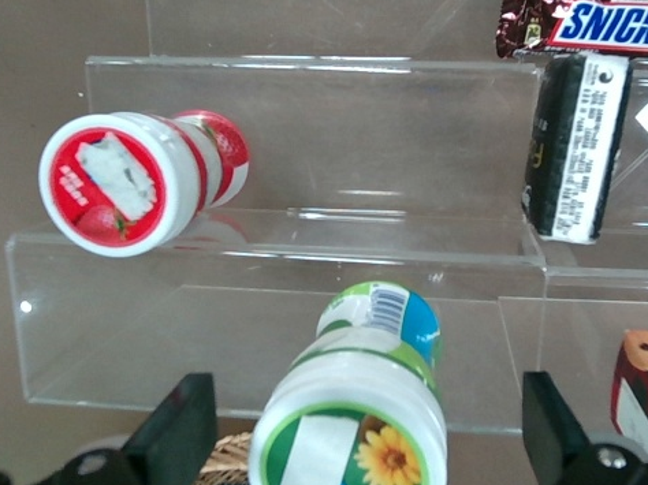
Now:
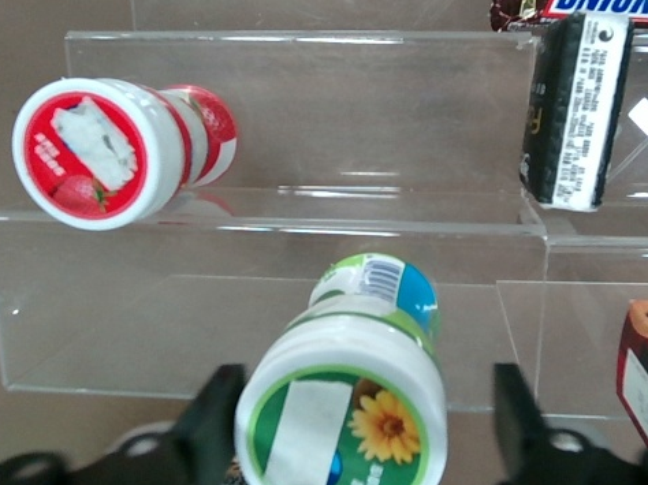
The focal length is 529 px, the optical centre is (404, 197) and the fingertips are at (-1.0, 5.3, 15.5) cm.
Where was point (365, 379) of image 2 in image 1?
[370, 415]
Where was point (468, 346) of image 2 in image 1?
[469, 370]
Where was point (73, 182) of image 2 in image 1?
[95, 212]
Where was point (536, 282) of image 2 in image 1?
[535, 309]
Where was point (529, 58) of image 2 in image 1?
[533, 89]
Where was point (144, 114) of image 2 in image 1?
[163, 148]
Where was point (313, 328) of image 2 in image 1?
[322, 364]
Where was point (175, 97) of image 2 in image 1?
[191, 125]
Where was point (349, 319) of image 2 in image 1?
[355, 355]
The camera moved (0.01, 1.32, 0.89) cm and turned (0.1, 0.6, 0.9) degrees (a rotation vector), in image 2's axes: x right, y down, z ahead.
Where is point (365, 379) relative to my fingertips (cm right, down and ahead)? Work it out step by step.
In image 1: (370, 415)
Lens distortion: small
Without the rotation = (370, 415) rotated by (-0.1, -0.6, -0.9) degrees = (368, 417)
Shift in y = 417 - 379 = 38 px
Pixels from centre = 417 - 197 = 220 px
Depth = (focal length · move down - pixels from centre · move ahead) / shift = (529 · 1.32 - 220 · 0.89) / 38 = (698.28 - 195.8) / 38 = 502.48 / 38 = 13.2 cm
Right of the camera = (x - centre x) · depth / focal length = (365 - 404) · 13.2 / 529 = -1.0 cm
Down from the camera = (y - centre y) · depth / focal length = (379 - 197) · 13.2 / 529 = 4.5 cm
From the fingertips = (right, down, depth) - fingertips = (-1.0, 4.5, 13.2) - (-1.0, 5.3, 15.5) = (0.0, -0.8, -2.3) cm
Would closing now pinch that exact spot? maybe
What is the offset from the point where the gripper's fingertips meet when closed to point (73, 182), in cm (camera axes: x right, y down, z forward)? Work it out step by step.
In image 1: (95, 212)
Lens distortion: small
Without the rotation = (95, 212) rotated by (-0.1, -0.6, -0.9) degrees = (88, 218)
Shift in y = 218 - 182 = 36 px
Pixels from centre = 218 - 197 = 21 px
Depth = (focal length · move down - pixels from centre · move ahead) / shift = (529 · 1.32 - 21 · 0.89) / 36 = (698.28 - 18.69) / 36 = 679.59 / 36 = 18.9 cm
Right of the camera ≈ -12.0 cm
Down from the camera ≈ -0.5 cm
From the fingertips = (right, down, depth) - fingertips = (-12.0, -0.5, 18.9) - (-1.0, 5.3, 15.5) = (-11.0, -5.8, 3.4) cm
Would closing now pinch that exact spot? no
